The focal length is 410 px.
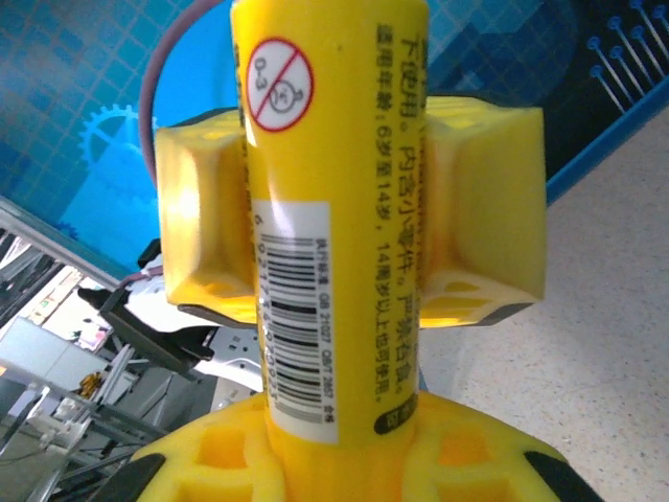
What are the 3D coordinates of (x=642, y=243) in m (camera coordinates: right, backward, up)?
(0.385, -0.508, 0.015)

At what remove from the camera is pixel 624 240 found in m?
0.529

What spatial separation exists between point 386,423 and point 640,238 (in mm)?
595

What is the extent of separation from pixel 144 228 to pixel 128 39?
0.991 ft

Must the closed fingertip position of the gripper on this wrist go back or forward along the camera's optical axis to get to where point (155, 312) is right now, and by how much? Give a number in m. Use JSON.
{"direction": "forward", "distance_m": 0.273}

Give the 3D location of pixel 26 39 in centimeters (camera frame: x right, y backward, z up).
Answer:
(-43.9, -57.6, 30.7)

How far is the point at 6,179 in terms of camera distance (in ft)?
2.190

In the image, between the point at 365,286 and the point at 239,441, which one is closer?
the point at 365,286

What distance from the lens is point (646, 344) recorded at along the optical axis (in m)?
0.434

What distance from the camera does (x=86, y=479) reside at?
3065 mm

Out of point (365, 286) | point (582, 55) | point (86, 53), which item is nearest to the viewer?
point (365, 286)

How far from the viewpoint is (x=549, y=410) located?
0.472 m

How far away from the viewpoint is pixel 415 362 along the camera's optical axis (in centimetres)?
6.0

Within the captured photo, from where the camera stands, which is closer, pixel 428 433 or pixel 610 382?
pixel 428 433

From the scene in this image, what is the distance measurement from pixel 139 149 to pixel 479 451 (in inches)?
28.08

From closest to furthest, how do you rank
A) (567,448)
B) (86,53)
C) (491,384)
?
(567,448) → (491,384) → (86,53)

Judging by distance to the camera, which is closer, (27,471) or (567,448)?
(567,448)

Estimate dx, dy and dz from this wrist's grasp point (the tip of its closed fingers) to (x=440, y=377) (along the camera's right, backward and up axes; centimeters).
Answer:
(16.1, -54.1, -15.4)

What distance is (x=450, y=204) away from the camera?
5.0 cm

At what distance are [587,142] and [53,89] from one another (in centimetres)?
86.8

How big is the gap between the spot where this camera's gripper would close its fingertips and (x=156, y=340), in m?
0.350

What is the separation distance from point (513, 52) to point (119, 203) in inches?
27.10

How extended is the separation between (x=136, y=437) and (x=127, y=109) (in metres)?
3.440

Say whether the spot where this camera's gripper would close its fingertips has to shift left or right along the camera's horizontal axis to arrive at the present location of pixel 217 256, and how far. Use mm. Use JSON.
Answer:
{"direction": "left", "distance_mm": 17}

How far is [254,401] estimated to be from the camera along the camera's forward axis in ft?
0.267

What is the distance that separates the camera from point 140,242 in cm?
73.8

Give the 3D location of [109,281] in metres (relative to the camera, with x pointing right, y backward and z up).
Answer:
(-0.410, -0.735, -0.048)
